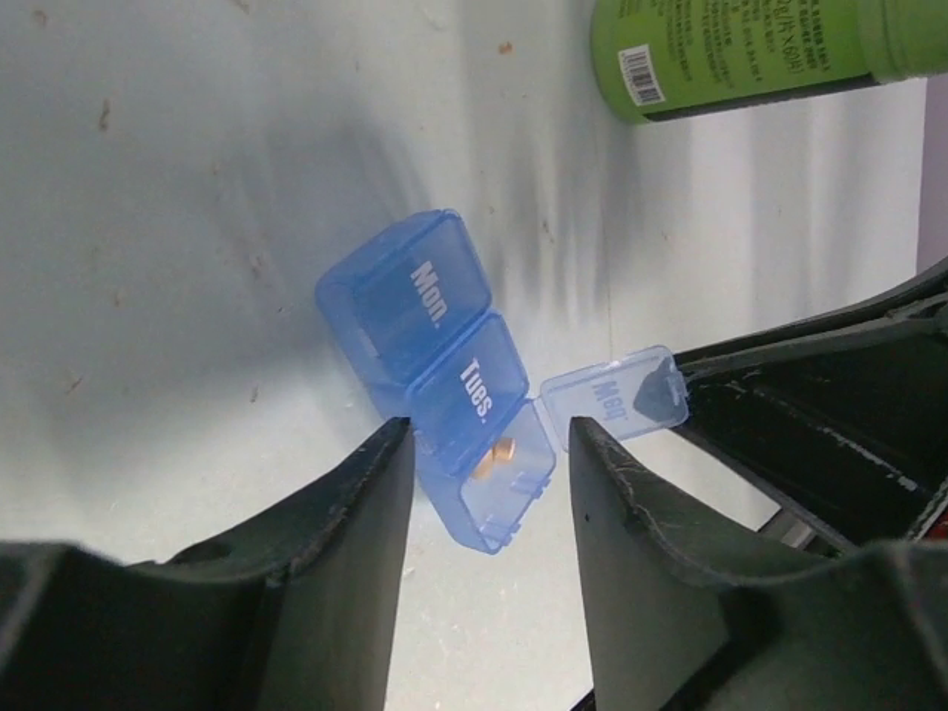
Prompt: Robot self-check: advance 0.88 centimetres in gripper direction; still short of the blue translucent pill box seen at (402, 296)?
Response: yes

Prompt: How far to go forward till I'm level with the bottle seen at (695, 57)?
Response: Around 11 centimetres to go.

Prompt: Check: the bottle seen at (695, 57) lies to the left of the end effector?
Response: no

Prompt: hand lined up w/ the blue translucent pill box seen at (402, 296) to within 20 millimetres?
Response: no

